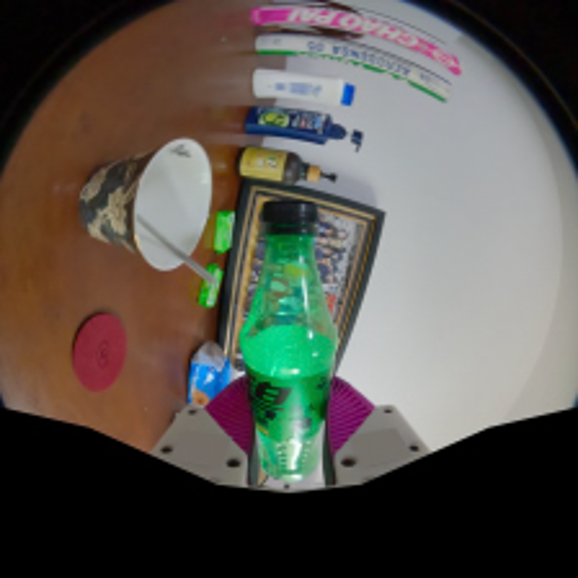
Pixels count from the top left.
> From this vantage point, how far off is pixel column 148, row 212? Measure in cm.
15.4 cm
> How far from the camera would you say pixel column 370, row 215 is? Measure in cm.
50.4 cm
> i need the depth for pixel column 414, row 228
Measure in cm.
55.4 cm
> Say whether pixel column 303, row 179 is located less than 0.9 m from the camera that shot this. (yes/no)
Yes
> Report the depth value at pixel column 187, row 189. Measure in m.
0.165 m
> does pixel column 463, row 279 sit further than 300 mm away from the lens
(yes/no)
Yes
